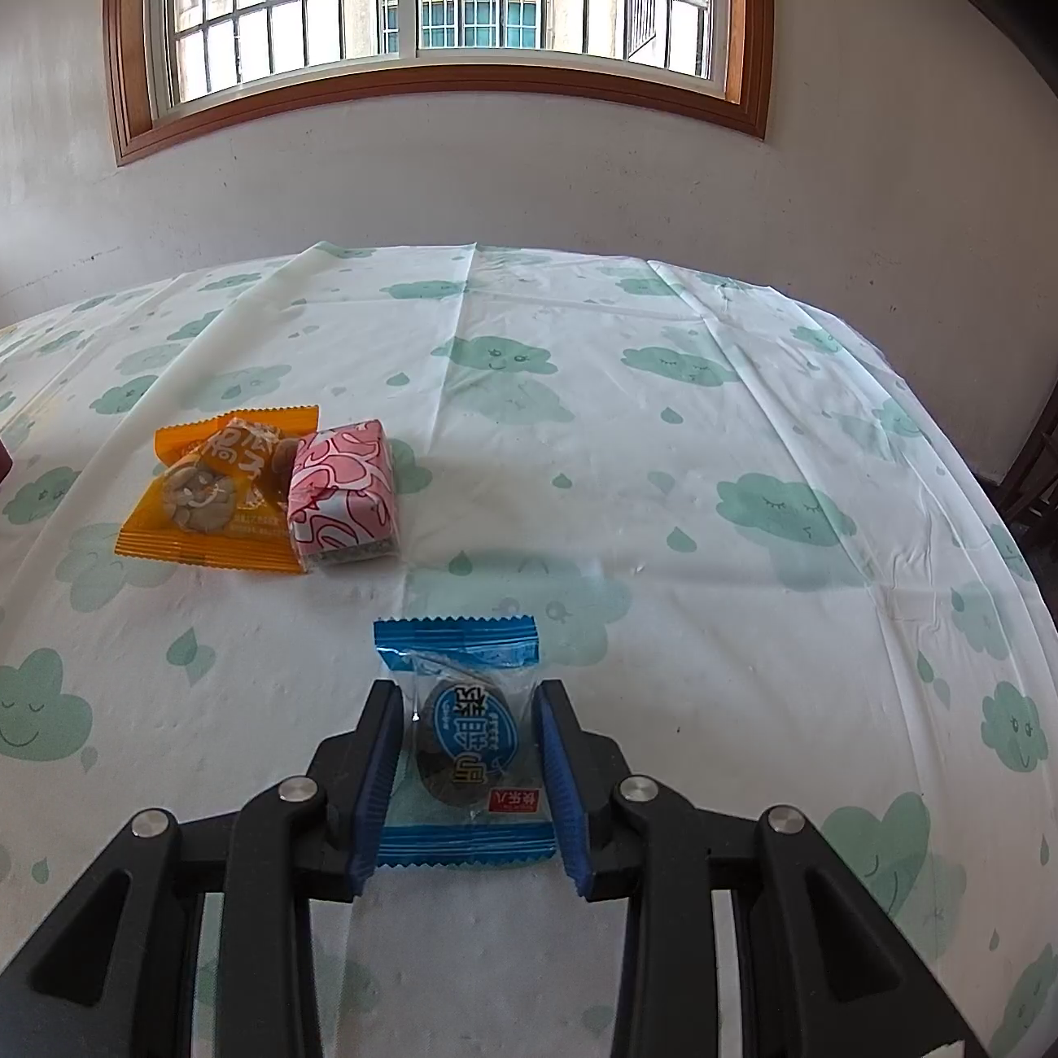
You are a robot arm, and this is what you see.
the depth move for the blue-wrapped round snack near (465, 733) to reach the orange packet near (212, 505), relative to the camera, is farther
The orange packet near (212, 505) lies, in relation to the blue-wrapped round snack near (465, 733), on the left side of it in the image.
The translation of the blue-wrapped round snack near (465, 733) that puts it where the pink-and-white wrapped block near (347, 505) is, in camera coordinates, is 3 centimeters to the left, 5 centimeters up and 4 centimeters forward.
